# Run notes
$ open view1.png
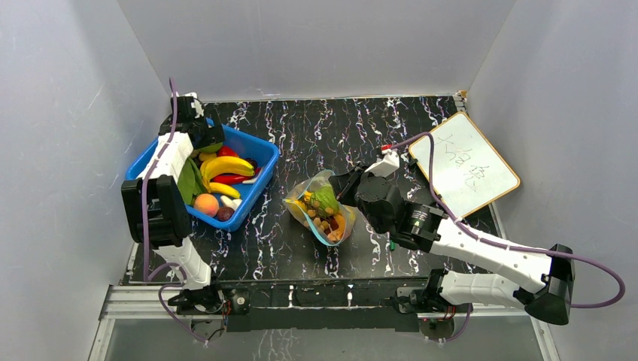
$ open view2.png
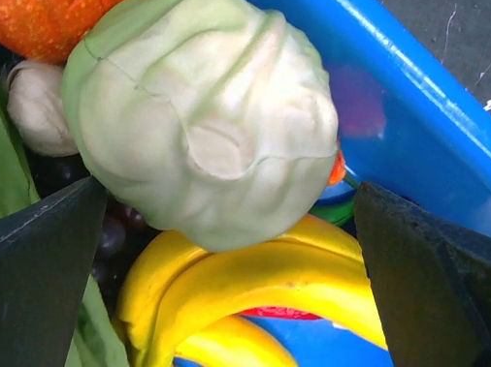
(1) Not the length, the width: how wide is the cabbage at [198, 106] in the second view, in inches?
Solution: 3.5in
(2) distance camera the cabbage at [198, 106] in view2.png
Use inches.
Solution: 4.5in
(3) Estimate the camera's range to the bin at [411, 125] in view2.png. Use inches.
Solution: 6.2in
